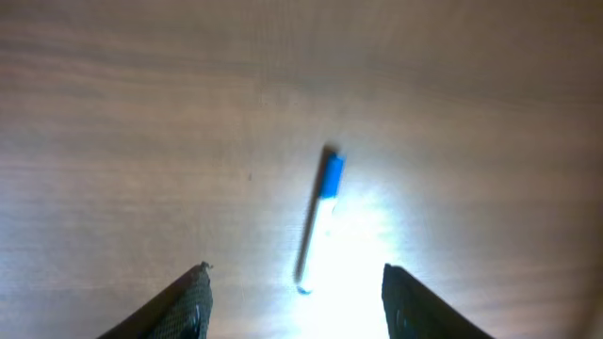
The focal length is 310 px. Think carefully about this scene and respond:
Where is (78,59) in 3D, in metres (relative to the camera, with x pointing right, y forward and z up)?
(-0.156, 0.215, 0.077)

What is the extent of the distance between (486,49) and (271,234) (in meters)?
0.258

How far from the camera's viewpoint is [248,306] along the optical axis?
29.8cm

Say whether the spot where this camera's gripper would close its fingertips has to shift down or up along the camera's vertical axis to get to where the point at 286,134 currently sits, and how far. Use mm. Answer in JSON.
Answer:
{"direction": "up", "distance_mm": 64}

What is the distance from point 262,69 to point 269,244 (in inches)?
6.10

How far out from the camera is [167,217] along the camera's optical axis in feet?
0.847

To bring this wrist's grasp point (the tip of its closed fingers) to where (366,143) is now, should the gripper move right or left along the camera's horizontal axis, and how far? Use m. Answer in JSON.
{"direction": "right", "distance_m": 0.061}

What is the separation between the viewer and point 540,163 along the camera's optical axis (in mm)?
321

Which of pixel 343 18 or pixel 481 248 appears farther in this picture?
pixel 481 248

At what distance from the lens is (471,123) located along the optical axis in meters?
0.291

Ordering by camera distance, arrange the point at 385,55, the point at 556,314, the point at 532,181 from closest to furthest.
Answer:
the point at 385,55 < the point at 532,181 < the point at 556,314

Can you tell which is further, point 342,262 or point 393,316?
point 342,262

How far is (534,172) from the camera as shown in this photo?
1.059 feet

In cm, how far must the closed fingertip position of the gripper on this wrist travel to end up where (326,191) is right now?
17.6

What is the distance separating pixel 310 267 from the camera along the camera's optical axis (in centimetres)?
28.5

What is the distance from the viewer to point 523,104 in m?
0.297

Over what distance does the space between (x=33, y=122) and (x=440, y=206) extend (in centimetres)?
35.7

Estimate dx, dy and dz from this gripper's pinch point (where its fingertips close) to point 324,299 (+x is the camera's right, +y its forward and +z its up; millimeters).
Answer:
(27, 219, -101)

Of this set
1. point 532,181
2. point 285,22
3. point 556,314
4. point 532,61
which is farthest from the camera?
point 556,314

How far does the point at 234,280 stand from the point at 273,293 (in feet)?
0.138

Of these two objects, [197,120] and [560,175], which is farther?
[560,175]

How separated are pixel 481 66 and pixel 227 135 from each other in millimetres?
237

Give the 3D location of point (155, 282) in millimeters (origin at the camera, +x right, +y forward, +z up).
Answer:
(-128, 272, -103)

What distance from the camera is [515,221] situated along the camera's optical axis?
0.336 m

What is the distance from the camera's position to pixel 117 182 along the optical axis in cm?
24.2

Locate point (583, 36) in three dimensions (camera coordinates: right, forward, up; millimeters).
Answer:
(272, 290, 126)

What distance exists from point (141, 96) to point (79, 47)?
0.050 meters
